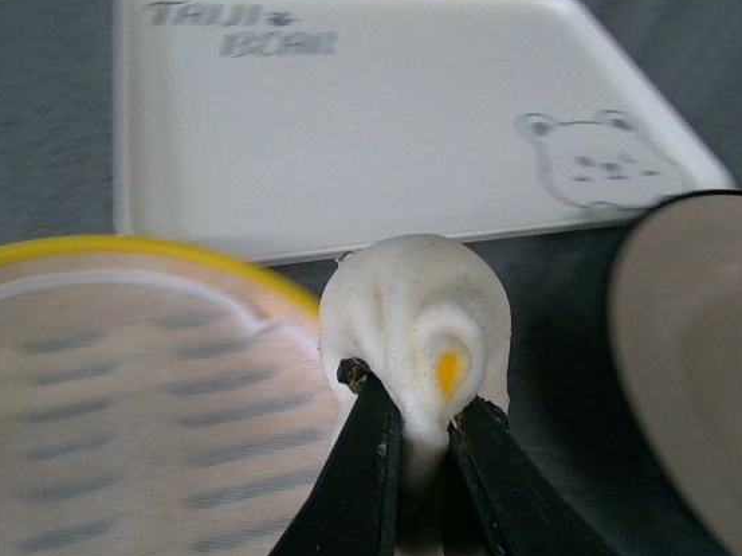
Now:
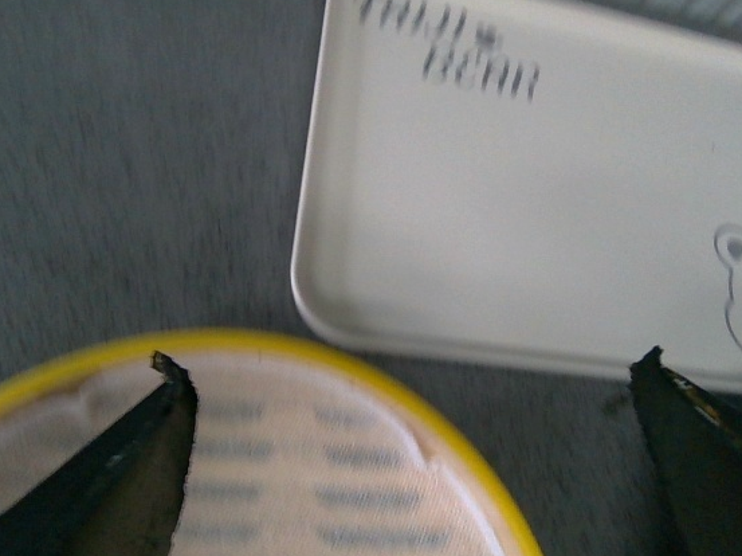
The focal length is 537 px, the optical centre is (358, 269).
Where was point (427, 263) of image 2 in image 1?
[259, 196]
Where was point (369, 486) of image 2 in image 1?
[227, 366]
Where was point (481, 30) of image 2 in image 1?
[275, 17]
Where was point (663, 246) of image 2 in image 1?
[476, 140]
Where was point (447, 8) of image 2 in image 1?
[239, 6]
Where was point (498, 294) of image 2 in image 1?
[331, 205]
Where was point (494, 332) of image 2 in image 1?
[334, 234]
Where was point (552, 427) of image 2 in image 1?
hidden
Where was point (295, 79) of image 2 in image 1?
[104, 84]
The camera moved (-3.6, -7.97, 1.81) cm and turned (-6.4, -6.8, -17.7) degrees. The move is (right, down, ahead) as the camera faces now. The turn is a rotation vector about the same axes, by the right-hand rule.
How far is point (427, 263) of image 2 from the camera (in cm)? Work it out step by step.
Same point in image 1: (259, 196)
Lens distortion: small
Corrected for the turn = (259, 196) rotated by (6.4, 6.8, 17.7) degrees = (358, 118)
Shift in y = 118 − 263 = -145 px
Pixels from centre = 118 − 269 = -151 px
Depth = (focal length × move down − pixels from centre × move ahead) ÷ shift = (537 × (-7.97) − (-151) × 1.81) ÷ (-145) = (-4279.89 − (-273.31)) ÷ (-145) = -4006.58 ÷ (-145) = 27.6 cm
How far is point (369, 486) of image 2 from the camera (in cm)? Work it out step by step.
Same point in image 1: (227, 366)
Lens distortion: small
Corrected for the turn = (227, 366) rotated by (6.4, 6.8, 17.7) degrees = (280, 271)
Shift in y = 271 − 486 = -215 px
Pixels from centre = 271 − 269 = 2 px
Depth = (focal length × move down − pixels from centre × move ahead) ÷ shift = (537 × (-7.97) − 2 × 1.81) ÷ (-215) = (-4279.89 − 3.62) ÷ (-215) = -4283.51 ÷ (-215) = 19.9 cm
